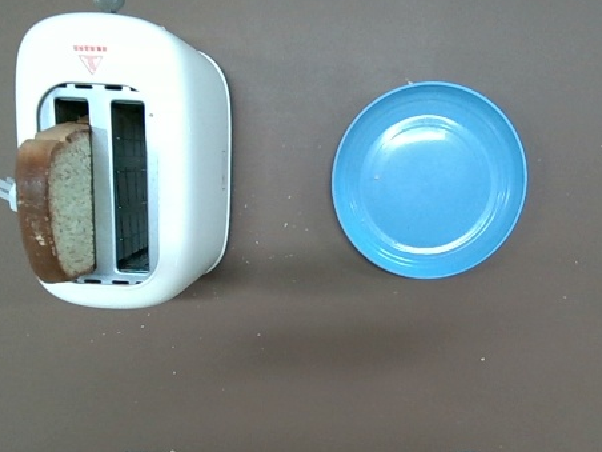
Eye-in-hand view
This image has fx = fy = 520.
> Depth check: which is nearer the camera, the blue plate or the bread slice at (x=55, y=162)?
bread slice
> will need to grip the blue plate, how wide is it
Use cm. Leave out the unit.
19.7
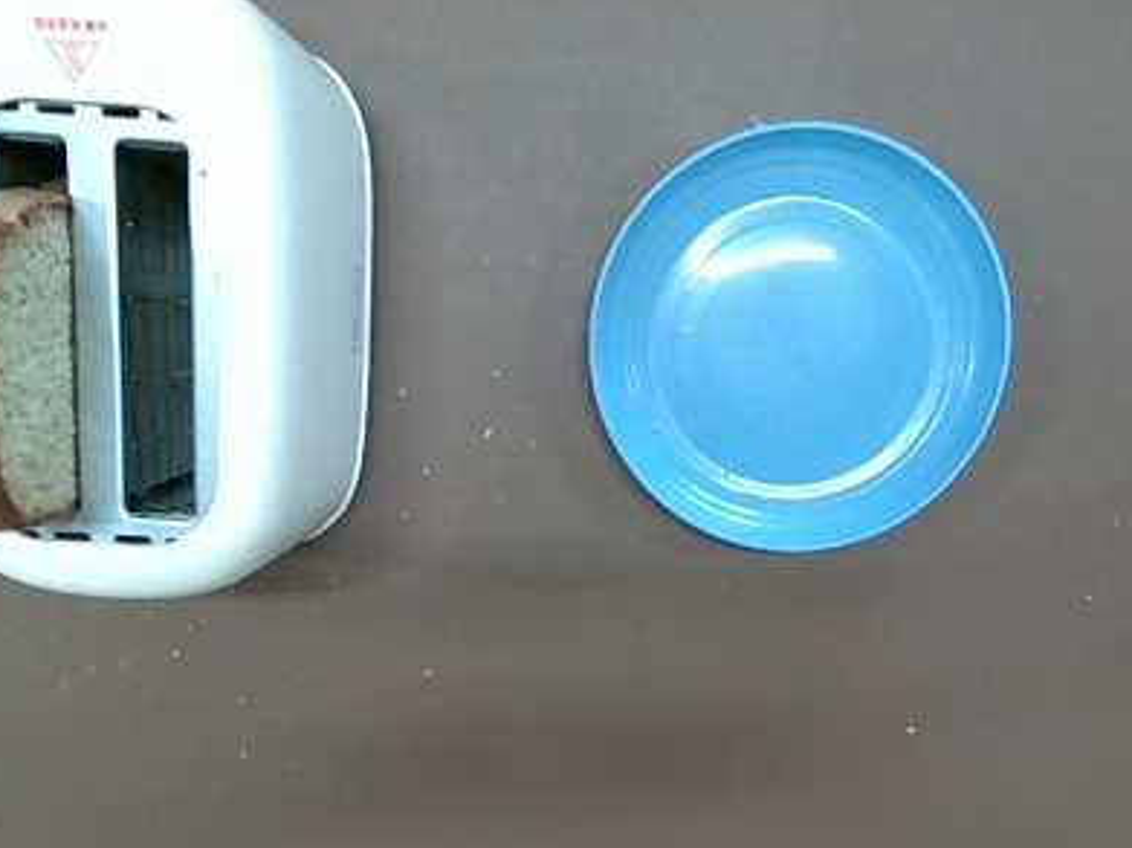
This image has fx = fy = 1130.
> Depth check: which is nearer the camera, the toaster or the blue plate?
toaster
